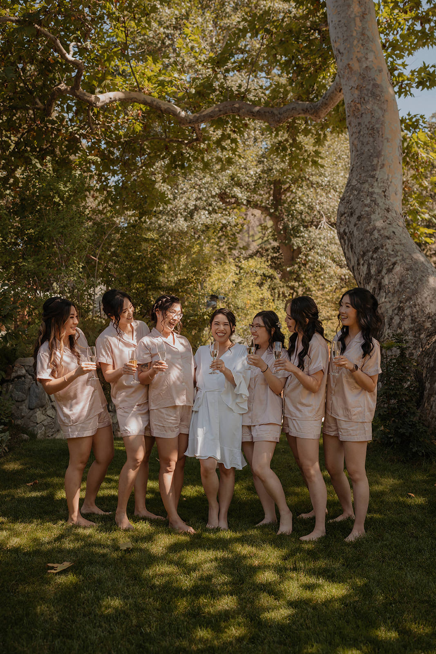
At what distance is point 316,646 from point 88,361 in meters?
2.60

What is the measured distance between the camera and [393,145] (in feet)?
25.9

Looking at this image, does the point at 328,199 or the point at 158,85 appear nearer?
the point at 158,85

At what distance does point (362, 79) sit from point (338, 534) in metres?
7.06

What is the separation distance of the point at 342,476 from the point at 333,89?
763 centimetres

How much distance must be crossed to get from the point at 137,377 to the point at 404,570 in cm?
253

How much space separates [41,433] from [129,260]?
197 inches

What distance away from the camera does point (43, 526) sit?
4.39 meters

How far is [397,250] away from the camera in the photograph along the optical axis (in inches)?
281

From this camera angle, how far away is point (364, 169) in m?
7.85

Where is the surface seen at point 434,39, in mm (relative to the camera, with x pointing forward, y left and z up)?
(10789, -4652, 6195)

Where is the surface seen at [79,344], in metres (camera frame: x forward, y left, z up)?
(4.68, 1.30, -0.17)

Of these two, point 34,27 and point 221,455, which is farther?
point 34,27

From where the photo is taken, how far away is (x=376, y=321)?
423cm

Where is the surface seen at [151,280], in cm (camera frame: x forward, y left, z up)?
(1185, 157, 111)

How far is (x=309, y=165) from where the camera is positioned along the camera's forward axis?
13438 mm

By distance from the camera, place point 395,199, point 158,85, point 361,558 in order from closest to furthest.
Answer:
point 361,558, point 395,199, point 158,85

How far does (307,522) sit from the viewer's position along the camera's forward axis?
4.54 meters

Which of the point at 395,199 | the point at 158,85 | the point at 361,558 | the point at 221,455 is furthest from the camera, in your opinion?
the point at 158,85

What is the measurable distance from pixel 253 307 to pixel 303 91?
730 cm

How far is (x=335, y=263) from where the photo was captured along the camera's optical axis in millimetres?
20516

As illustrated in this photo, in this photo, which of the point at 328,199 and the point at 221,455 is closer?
the point at 221,455

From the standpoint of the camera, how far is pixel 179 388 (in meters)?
4.44
